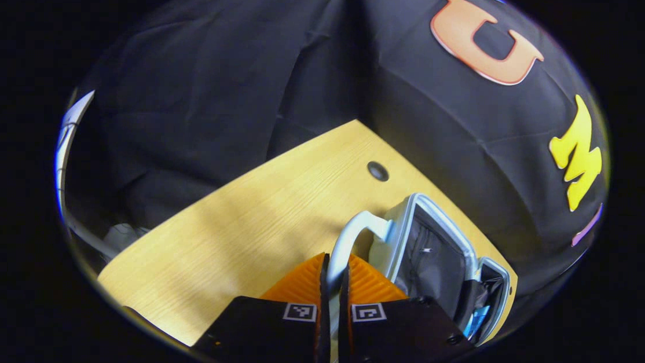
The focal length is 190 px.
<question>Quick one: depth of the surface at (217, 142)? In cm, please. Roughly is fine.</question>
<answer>around 40 cm</answer>
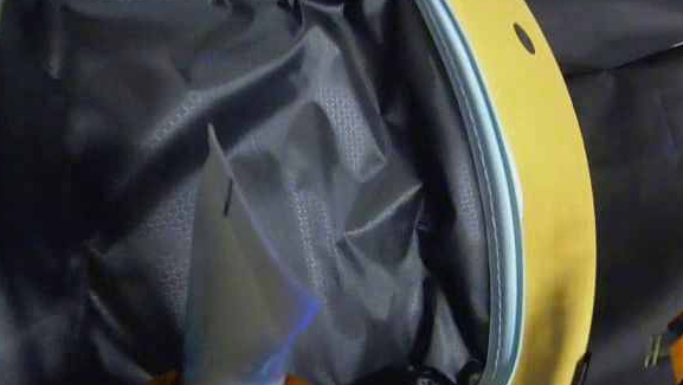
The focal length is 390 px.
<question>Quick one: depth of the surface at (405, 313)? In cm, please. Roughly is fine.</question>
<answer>around 20 cm</answer>
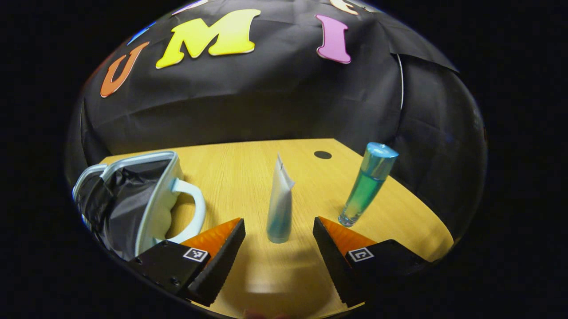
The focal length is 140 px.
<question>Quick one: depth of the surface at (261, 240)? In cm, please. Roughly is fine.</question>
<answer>around 15 cm</answer>
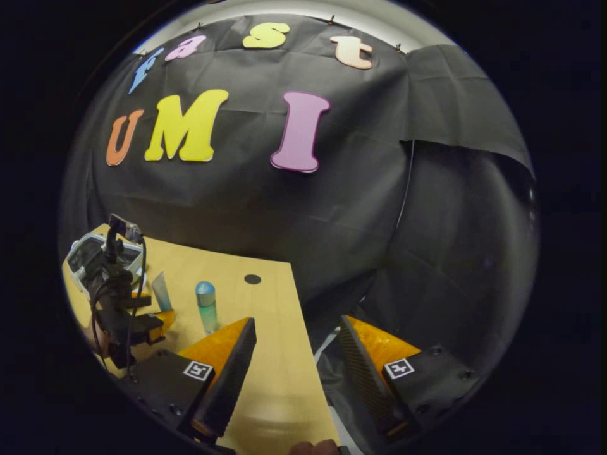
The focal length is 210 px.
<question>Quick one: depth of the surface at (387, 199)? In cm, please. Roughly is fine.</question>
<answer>around 81 cm</answer>
